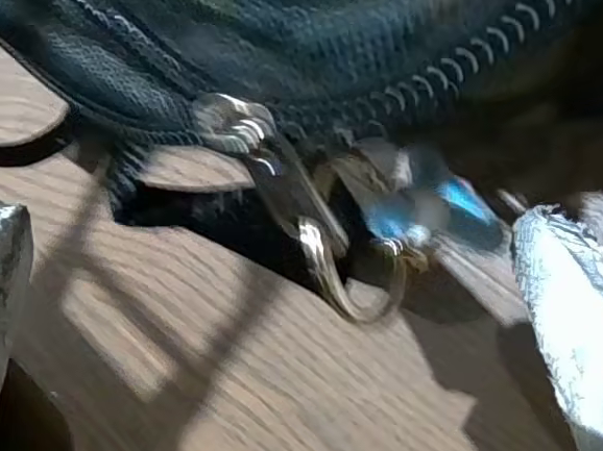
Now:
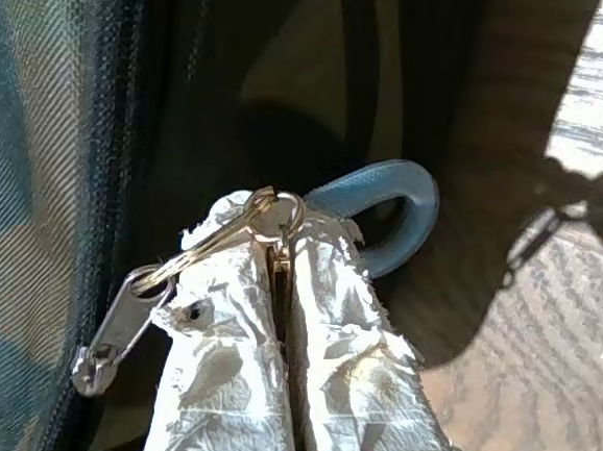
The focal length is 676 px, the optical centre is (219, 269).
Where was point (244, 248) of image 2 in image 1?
moved
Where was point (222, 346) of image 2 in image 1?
moved
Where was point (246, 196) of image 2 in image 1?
moved
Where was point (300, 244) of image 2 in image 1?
moved
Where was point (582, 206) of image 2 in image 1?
out of view
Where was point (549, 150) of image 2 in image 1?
out of view
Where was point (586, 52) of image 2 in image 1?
out of view
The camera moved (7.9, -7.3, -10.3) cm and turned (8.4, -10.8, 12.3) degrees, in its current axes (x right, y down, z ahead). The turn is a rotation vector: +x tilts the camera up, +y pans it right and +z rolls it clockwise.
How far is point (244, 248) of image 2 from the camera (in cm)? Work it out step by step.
Same point in image 1: it moved, so can't triangulate
Depth by eye ≈ 10.6 cm
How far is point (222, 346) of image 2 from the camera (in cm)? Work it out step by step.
Same point in image 1: it moved, so can't triangulate
Depth by eye ≈ 9.2 cm
